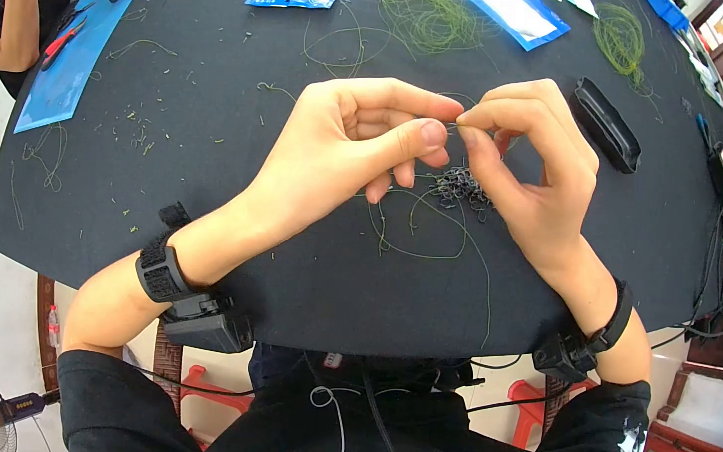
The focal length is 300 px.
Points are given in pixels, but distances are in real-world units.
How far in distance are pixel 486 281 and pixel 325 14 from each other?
0.299m

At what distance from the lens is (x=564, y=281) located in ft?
0.559

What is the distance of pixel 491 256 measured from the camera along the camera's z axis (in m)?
0.228

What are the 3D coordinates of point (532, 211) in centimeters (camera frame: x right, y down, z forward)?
(9.3, -0.8, 14.5)

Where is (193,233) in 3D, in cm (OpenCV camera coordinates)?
(-9.4, 0.4, 15.1)

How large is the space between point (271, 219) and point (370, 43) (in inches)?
8.22

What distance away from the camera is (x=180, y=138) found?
233 millimetres

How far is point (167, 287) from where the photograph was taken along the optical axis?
14.9cm

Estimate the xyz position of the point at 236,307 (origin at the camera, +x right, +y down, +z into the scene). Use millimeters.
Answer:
(-97, 65, 217)

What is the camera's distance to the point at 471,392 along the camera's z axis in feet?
3.064

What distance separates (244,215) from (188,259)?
0.154 ft

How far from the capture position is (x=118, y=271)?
0.158 m

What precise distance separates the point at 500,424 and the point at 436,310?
3.345 feet

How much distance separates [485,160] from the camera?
0.145 meters

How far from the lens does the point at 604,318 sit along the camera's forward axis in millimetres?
174

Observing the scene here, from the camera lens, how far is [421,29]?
25.5cm

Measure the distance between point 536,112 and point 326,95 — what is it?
0.103 meters
